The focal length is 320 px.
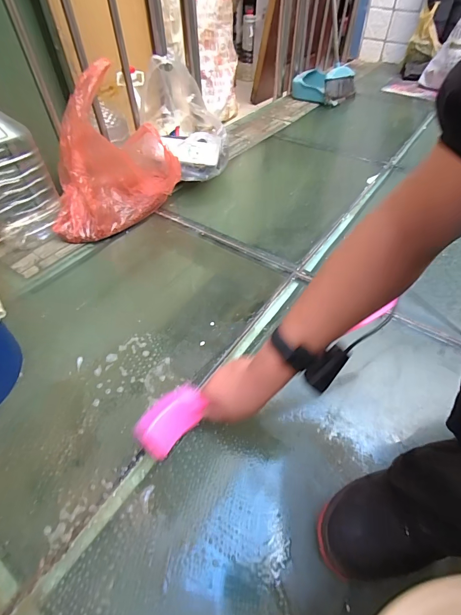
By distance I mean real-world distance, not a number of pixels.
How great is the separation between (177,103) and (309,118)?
0.617 metres

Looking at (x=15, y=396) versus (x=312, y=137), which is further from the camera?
(x=312, y=137)

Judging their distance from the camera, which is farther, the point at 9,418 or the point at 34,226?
the point at 34,226

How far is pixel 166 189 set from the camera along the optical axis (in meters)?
0.854

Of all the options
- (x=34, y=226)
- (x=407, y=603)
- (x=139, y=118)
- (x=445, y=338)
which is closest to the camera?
(x=407, y=603)

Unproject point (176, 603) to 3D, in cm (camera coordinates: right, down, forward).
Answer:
(-6.0, 33.3, 36.6)

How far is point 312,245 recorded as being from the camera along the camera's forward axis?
0.810 meters

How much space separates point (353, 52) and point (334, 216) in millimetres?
2040

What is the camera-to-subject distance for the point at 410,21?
191.4 centimetres

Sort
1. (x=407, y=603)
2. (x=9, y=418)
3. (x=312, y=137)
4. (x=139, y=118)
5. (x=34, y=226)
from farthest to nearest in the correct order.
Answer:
(x=312, y=137), (x=139, y=118), (x=34, y=226), (x=9, y=418), (x=407, y=603)

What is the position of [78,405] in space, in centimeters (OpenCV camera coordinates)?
(-24.3, 15.8, 52.6)

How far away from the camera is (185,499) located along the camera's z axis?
0.435 m

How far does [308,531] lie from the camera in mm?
411

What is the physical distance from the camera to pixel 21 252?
79.1 centimetres

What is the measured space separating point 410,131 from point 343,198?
0.655m

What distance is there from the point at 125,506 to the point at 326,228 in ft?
2.465

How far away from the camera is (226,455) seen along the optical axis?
46.9 centimetres

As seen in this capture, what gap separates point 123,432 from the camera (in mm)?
495

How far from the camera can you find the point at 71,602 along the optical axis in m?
0.372

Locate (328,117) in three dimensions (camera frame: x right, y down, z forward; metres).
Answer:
(0.437, -0.840, 1.424)

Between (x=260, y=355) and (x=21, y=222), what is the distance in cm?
74.4

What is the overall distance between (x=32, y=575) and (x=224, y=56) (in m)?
1.901

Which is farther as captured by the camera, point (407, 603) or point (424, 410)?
point (424, 410)
